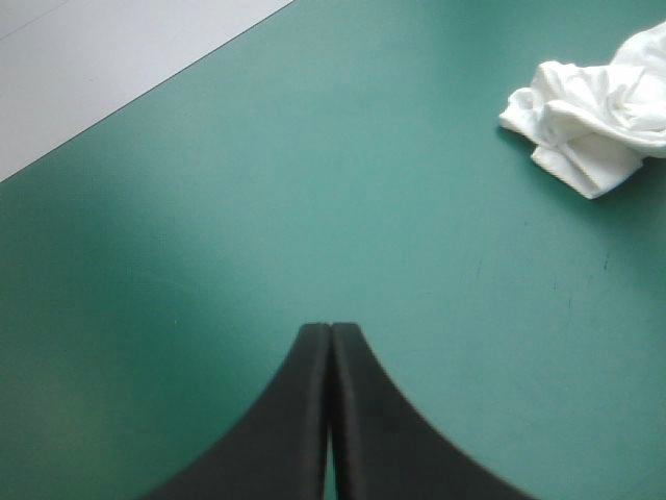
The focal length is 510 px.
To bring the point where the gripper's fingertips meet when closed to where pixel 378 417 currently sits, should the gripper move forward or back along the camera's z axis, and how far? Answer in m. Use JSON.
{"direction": "back", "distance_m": 0.042}

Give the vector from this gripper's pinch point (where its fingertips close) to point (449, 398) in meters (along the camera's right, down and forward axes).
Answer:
(0.099, 0.115, 0.315)

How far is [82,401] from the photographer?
1.579ft

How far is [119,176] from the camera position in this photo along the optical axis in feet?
1.97

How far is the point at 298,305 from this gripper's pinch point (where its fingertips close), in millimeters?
376

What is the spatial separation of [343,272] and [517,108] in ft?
0.84

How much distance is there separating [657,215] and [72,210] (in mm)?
603

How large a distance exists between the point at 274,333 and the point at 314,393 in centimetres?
40.8

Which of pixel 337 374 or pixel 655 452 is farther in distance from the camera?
pixel 655 452

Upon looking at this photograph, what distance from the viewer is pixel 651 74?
0.50 metres

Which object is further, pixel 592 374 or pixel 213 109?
pixel 213 109

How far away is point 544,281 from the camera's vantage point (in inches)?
18.52

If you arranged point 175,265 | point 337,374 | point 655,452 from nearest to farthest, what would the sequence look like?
point 337,374 → point 655,452 → point 175,265

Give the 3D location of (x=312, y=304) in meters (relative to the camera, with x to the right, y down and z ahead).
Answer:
(-0.015, 0.077, 0.489)

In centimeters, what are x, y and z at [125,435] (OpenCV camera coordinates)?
(-18.0, 18.8, 46.1)

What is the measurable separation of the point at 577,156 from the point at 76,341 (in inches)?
20.58

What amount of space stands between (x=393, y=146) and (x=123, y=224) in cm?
30.8

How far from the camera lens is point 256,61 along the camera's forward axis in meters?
0.65

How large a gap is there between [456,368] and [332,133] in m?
0.29

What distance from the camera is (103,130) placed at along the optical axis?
2.084 feet

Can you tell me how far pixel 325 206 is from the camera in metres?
0.54

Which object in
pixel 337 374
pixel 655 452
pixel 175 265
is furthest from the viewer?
pixel 175 265

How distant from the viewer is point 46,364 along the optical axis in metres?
0.50

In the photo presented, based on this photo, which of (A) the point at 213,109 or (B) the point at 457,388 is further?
(A) the point at 213,109

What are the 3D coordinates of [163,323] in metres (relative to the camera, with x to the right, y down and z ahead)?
(-0.161, 0.097, 0.505)

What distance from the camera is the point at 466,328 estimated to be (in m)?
0.46

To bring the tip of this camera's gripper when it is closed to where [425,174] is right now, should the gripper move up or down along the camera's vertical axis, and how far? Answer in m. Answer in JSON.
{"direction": "up", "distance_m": 0.084}
